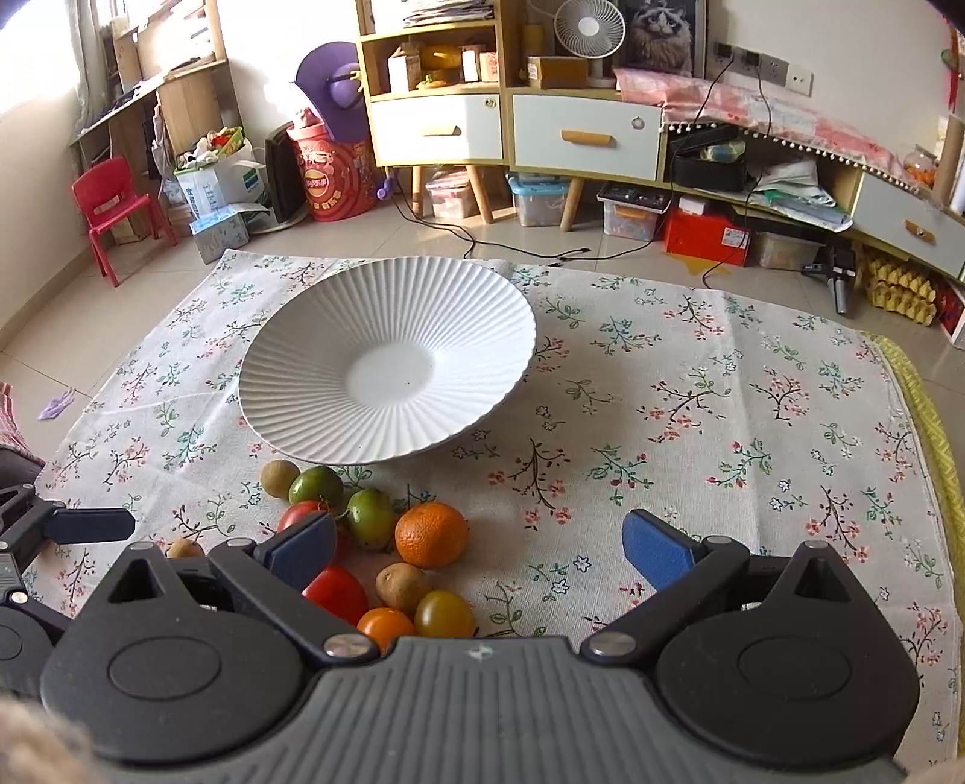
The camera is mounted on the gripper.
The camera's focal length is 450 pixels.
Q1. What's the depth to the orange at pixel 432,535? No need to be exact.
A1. About 21 cm from the camera.

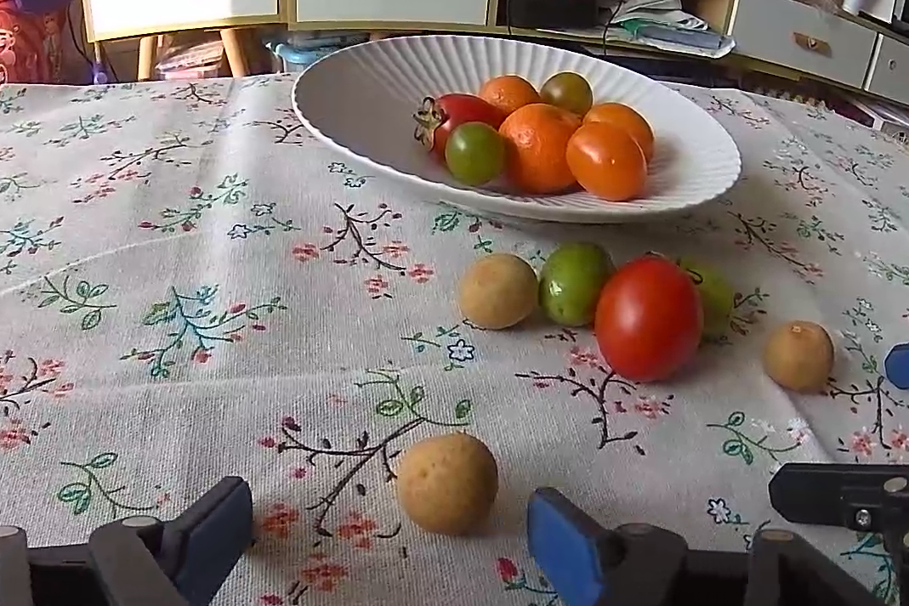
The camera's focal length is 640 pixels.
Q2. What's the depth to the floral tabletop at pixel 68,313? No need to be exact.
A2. About 22 cm from the camera.

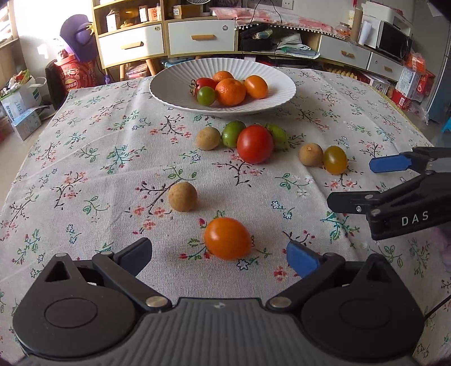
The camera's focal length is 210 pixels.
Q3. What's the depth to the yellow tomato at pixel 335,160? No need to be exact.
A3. About 20 cm from the camera.

